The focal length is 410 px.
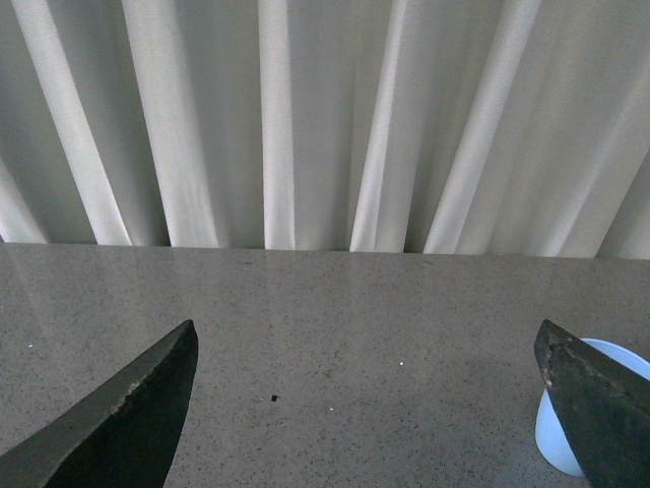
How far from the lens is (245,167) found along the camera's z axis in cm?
60.8

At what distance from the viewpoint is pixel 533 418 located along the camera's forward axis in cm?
39.9

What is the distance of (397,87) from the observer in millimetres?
479

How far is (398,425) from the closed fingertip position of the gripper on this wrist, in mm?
329

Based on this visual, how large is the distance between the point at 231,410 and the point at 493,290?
389 mm

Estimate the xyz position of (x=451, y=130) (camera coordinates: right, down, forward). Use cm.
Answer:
(17.8, -16.8, 56.8)

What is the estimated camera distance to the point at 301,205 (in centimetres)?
60.4

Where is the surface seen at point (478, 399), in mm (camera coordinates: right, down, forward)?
(160, 154, 417)

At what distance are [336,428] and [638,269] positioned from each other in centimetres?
55.2

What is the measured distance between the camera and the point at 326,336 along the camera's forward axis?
0.49m

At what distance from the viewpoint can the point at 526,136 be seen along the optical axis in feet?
1.81

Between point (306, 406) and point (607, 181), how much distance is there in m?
0.52

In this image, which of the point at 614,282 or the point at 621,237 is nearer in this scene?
the point at 614,282

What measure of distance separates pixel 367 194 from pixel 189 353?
1.642 feet

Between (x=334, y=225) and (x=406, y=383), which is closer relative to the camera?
(x=406, y=383)

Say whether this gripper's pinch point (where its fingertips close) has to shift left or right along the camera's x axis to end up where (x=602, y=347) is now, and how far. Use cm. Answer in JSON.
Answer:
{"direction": "right", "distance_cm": 22.8}

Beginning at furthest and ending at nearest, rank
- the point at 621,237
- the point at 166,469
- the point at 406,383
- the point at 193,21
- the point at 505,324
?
the point at 621,237 → the point at 505,324 → the point at 193,21 → the point at 406,383 → the point at 166,469

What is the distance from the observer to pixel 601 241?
0.65 metres

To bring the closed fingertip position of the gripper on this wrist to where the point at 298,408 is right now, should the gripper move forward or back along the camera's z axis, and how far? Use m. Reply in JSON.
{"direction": "forward", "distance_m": 0.302}

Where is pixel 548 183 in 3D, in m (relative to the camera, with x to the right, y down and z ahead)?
(0.341, -0.101, 0.612)

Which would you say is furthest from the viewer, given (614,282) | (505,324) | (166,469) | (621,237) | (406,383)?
(621,237)

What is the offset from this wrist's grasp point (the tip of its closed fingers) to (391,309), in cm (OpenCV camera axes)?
(7.9, 5.7, 43.4)

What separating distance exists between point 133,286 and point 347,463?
0.38m

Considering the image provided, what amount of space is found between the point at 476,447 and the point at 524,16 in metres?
0.45

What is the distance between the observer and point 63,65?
48.0 cm

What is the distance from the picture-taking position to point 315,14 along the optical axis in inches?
18.09
